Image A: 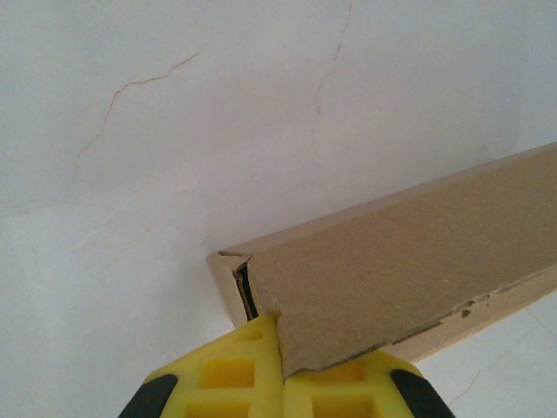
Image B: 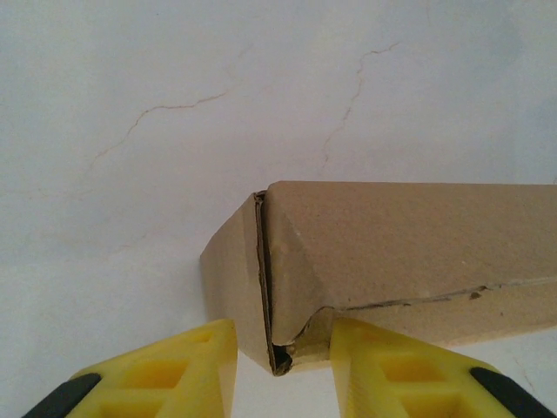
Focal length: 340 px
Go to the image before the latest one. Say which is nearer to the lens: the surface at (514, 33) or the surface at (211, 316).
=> surface at (211, 316)
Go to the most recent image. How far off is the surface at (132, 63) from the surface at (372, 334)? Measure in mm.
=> 298
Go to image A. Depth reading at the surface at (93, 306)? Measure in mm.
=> 233
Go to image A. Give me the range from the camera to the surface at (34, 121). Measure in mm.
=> 237
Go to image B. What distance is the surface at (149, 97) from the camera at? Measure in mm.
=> 282
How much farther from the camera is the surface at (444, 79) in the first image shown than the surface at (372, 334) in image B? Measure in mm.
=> 245
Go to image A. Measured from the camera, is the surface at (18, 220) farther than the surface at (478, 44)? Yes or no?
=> no
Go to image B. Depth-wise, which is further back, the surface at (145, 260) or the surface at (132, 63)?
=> surface at (132, 63)
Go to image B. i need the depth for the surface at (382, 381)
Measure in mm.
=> 61
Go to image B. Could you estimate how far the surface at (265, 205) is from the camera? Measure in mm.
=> 108
